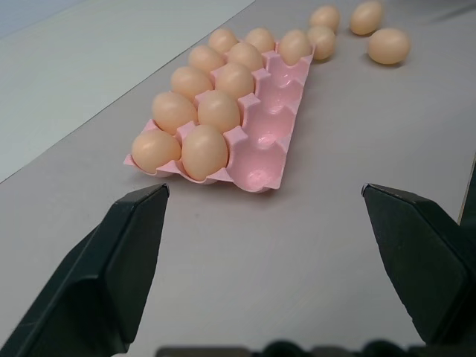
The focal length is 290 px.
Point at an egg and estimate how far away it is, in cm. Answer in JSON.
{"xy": [204, 148], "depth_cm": 23.6}
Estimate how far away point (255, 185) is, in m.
0.234
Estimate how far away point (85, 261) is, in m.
0.061
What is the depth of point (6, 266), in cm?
22.8
